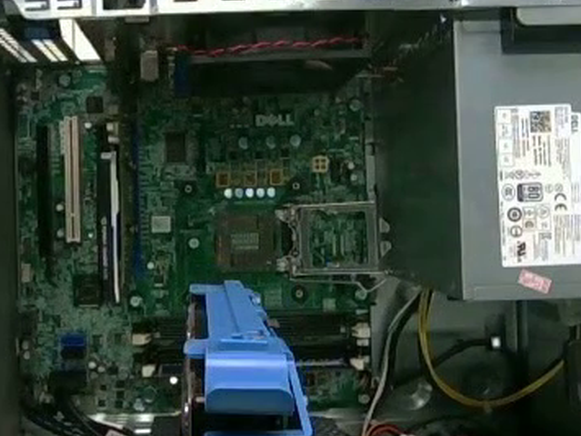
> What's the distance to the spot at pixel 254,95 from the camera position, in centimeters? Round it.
Maybe 44 cm.
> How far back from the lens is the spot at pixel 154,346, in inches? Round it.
It's roughly 17 in from the lens.
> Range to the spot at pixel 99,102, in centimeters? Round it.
44 cm or so.
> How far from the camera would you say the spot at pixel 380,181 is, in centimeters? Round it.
Roughly 46 cm.
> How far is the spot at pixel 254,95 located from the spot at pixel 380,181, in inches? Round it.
Roughly 4 in.
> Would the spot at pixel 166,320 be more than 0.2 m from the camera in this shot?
yes
